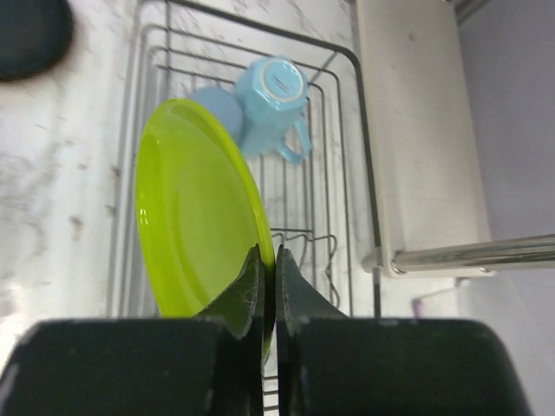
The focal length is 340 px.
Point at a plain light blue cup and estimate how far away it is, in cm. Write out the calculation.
Position in the image: (214, 99)
Endpoints: (202, 88), (242, 125)
Apparent size = √((242 - 202)² + (125 - 88)²) = 54 px
Real size ≈ 4.8 cm
Distance from the camera = focal length · real size / apparent size = 340 · 4.8 / 54 = 30.2 cm
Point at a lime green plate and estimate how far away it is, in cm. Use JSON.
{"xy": [201, 217], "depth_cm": 20.1}
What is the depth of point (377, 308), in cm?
47.9
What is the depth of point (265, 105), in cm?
32.8
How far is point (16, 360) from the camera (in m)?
0.03
